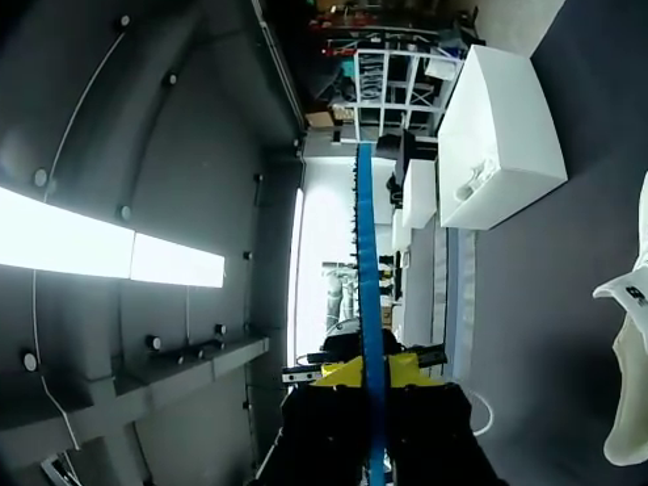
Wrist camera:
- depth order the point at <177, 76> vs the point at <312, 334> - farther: the point at <312, 334>
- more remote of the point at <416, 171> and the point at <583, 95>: the point at <416, 171>
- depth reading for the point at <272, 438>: 4.31 meters
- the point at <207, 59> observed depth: 3.00 meters
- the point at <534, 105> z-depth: 0.34 meters
